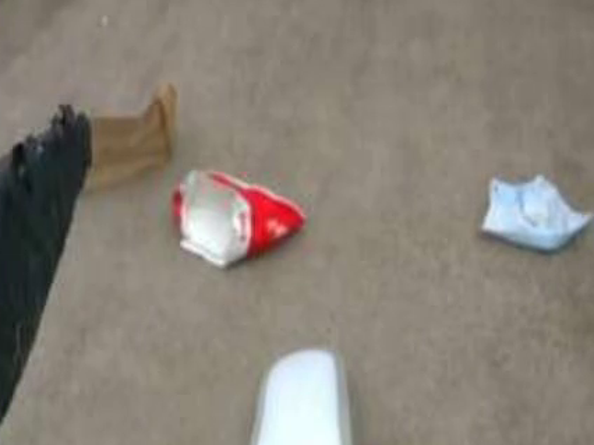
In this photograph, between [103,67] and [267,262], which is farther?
[103,67]

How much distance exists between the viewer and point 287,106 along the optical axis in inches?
41.33

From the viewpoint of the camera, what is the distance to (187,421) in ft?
2.230

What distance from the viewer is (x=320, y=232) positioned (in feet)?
2.807

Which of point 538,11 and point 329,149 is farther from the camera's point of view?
point 538,11

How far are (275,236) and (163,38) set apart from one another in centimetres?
50.3

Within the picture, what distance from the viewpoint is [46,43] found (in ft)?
3.908

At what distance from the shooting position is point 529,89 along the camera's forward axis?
1.066m

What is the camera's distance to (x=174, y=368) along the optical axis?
0.723 m

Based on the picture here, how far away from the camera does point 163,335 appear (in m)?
0.754

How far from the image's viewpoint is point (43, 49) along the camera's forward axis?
1.176 m

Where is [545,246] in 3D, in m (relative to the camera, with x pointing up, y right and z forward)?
(-0.020, 0.302, 0.818)

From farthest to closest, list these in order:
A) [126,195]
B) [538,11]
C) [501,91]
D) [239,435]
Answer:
[538,11]
[501,91]
[126,195]
[239,435]

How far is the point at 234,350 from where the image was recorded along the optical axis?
73.7 centimetres

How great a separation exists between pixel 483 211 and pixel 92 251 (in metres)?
0.494

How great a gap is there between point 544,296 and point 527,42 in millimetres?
510

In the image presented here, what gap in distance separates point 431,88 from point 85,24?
637 mm

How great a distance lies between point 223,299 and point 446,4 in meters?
0.712

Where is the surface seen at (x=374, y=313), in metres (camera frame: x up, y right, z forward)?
(-0.074, 0.087, 0.767)

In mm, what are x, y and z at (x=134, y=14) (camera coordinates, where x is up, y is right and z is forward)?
(295, -304, 1259)

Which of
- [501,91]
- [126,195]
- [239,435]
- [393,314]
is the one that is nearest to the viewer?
[239,435]

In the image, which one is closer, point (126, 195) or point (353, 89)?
point (126, 195)

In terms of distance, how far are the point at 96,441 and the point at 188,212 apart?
247mm
